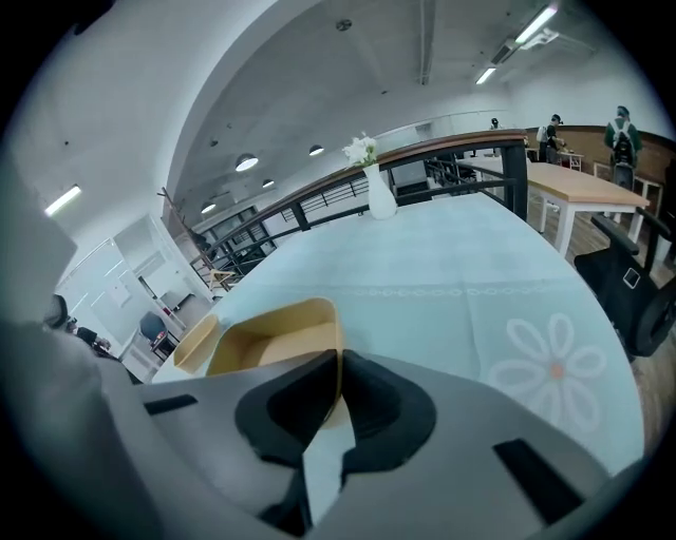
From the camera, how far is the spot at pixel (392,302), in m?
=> 0.253
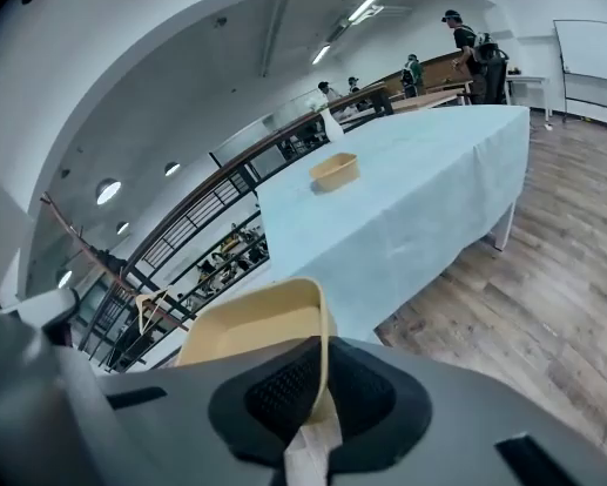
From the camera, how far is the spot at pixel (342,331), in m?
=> 0.353
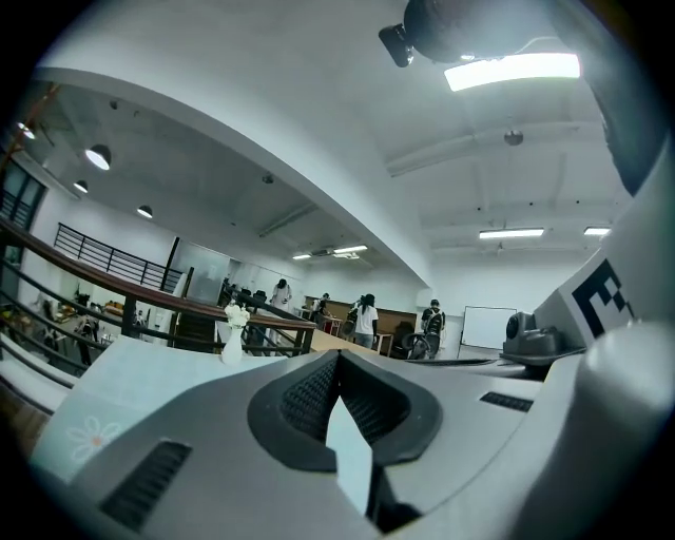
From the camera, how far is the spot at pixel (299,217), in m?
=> 4.262
